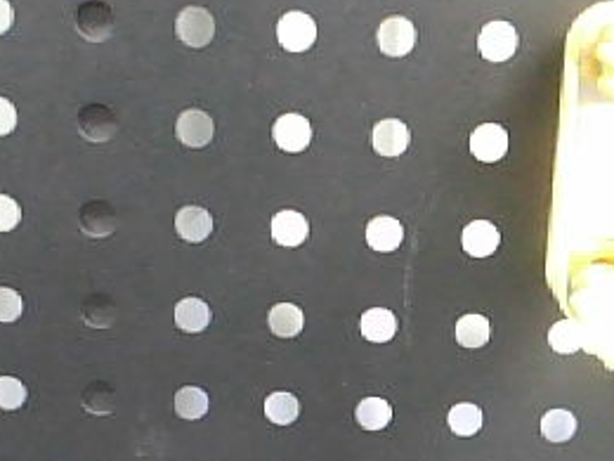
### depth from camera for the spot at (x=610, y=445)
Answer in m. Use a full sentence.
Relative to the camera, the spot at (x=610, y=445) sits at a depth of 0.195 metres.

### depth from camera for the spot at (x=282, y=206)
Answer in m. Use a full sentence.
Relative to the camera, the spot at (x=282, y=206) sits at a depth of 0.191 metres.

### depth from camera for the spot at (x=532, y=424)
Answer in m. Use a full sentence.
Relative to the camera, the spot at (x=532, y=424) sits at a depth of 0.195 metres.

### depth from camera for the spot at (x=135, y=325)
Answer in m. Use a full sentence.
Relative to the camera, the spot at (x=135, y=325) sits at a depth of 0.196 metres.

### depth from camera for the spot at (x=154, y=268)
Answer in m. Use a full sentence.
Relative to the camera, the spot at (x=154, y=268) sits at a depth of 0.194 metres.

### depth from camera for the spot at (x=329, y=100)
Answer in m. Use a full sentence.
Relative to the camera, the spot at (x=329, y=100) sits at a depth of 0.188 metres.

